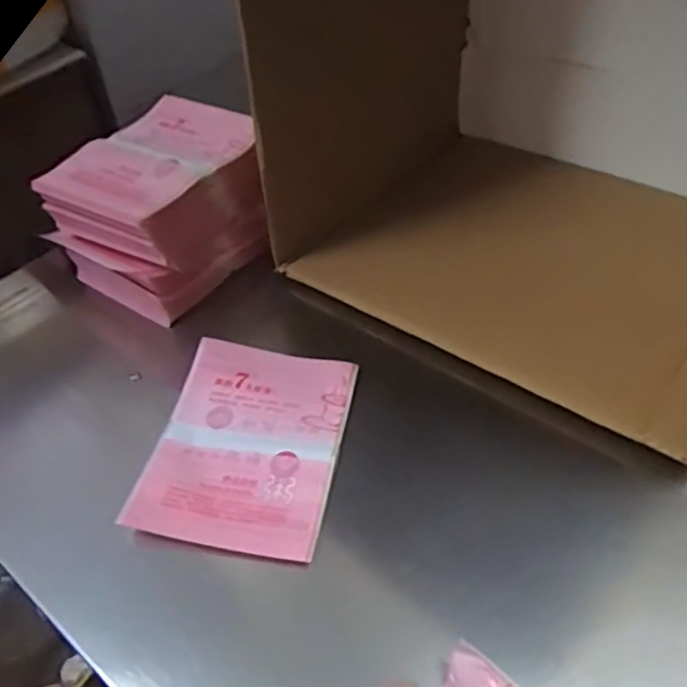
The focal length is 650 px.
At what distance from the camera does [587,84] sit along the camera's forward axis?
2.275 ft

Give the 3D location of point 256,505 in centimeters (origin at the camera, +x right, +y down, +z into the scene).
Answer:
(-5.7, 10.5, 42.0)

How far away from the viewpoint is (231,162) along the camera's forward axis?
0.525 meters

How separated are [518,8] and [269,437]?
498mm

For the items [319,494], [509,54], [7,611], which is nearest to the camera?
[319,494]

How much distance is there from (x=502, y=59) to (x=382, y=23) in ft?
0.702

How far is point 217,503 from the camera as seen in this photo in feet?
1.388

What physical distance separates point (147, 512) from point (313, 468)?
0.361ft

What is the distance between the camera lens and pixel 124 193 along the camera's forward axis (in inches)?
20.00

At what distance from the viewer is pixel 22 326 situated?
577 mm

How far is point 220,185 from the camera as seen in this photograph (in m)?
0.527

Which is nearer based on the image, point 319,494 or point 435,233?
point 319,494

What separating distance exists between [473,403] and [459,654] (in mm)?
192

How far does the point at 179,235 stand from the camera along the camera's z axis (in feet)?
1.677

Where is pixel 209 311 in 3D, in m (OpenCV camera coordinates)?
(-0.114, -0.027, 0.551)

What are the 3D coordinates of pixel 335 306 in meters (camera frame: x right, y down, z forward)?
(-0.007, -0.031, 0.545)

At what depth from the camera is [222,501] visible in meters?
0.425

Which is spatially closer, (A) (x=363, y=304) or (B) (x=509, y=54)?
(A) (x=363, y=304)

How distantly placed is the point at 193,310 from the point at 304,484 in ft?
0.674

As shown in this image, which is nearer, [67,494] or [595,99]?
[67,494]

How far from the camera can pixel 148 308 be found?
53.7 cm

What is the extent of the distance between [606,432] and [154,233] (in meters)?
0.359

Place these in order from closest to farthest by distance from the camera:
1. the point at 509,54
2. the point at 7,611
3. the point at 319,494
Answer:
the point at 319,494 < the point at 509,54 < the point at 7,611
